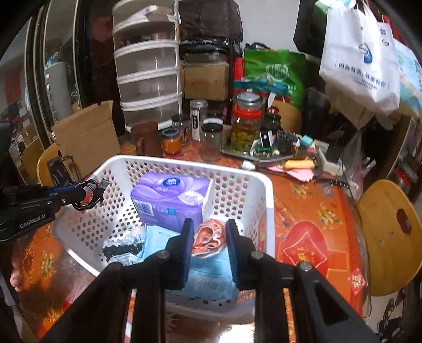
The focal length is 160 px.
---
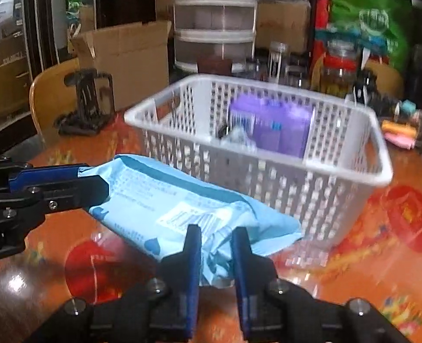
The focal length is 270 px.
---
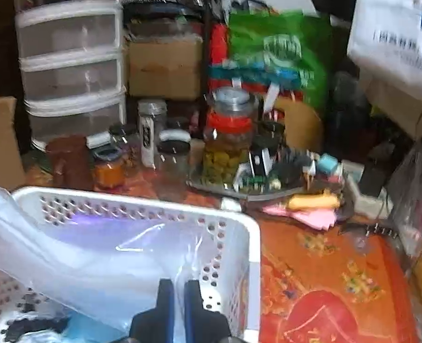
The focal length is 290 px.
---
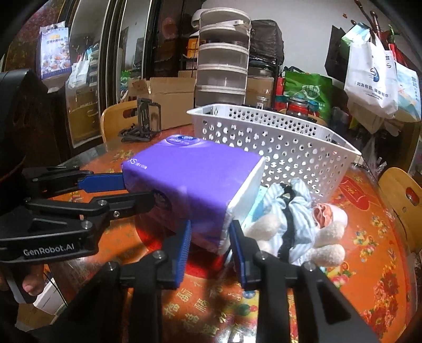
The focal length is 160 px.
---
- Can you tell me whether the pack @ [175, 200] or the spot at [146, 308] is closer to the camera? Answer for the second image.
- the spot at [146, 308]
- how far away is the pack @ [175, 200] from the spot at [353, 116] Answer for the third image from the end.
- 34.4 cm
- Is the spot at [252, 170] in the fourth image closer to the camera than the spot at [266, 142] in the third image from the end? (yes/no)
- yes
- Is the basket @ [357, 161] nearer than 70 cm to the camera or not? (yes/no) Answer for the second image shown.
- yes
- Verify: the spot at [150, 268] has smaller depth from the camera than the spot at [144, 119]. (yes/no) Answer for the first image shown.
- yes
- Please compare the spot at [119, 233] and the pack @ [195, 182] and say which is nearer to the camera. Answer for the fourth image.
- the pack @ [195, 182]
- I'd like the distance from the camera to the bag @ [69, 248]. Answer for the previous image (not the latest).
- 14.6 cm
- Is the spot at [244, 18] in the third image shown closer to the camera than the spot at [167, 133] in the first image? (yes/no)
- no
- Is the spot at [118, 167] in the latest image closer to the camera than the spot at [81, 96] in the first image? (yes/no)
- yes
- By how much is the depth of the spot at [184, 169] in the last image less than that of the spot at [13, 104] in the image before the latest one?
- 33.9 cm
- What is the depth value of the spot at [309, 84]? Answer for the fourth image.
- 80.1 cm
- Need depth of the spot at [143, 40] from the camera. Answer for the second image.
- 56.5 cm
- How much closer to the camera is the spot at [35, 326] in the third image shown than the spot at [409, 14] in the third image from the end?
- 52.8 cm
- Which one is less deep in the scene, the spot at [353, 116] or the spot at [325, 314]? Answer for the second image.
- the spot at [325, 314]
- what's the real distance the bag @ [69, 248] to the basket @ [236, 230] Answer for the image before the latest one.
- 19.0 cm
